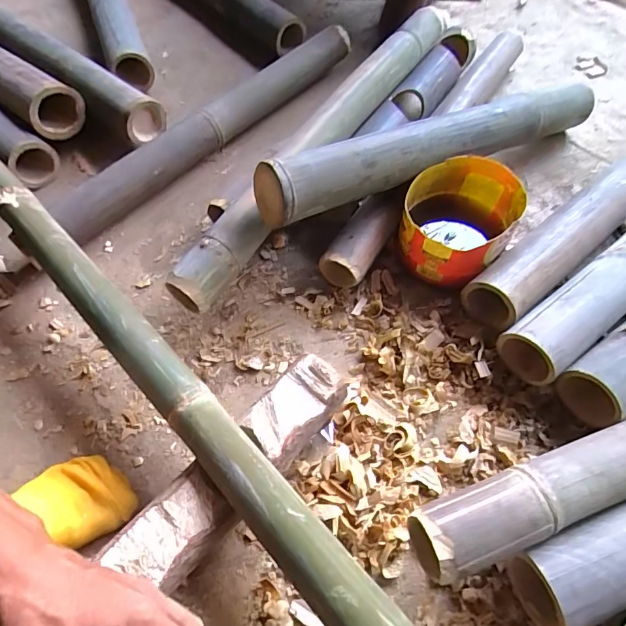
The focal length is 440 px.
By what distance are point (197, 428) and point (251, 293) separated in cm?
23.4

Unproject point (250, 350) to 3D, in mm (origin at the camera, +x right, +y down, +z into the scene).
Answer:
(-78, 47, 556)

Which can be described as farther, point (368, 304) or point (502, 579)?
point (368, 304)

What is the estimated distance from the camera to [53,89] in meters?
0.643

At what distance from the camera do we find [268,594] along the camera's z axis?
0.424 m

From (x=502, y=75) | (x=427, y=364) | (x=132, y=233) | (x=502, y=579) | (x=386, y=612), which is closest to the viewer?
(x=386, y=612)

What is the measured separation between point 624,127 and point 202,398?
2.572 ft

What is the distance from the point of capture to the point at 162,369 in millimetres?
438

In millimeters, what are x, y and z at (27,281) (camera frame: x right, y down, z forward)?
(-391, -43, 608)

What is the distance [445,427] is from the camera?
1.664 feet

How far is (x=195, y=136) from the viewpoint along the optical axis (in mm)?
672

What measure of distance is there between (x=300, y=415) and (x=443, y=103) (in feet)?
1.720

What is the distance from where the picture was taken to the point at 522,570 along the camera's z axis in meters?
0.423

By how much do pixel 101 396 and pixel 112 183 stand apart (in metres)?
0.303

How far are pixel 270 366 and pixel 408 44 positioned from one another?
0.497 metres

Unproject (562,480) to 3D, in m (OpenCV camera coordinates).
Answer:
(0.219, 0.147, 0.390)

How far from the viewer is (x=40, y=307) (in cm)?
58.4

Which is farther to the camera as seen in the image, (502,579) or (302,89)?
(302,89)

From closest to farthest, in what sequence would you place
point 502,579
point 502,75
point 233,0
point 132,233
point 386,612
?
point 386,612 → point 502,579 → point 132,233 → point 502,75 → point 233,0

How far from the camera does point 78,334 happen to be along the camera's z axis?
22.27 inches

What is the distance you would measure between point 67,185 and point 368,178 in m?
0.472

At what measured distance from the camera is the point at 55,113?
68.4 centimetres

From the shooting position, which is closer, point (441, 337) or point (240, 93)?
point (441, 337)
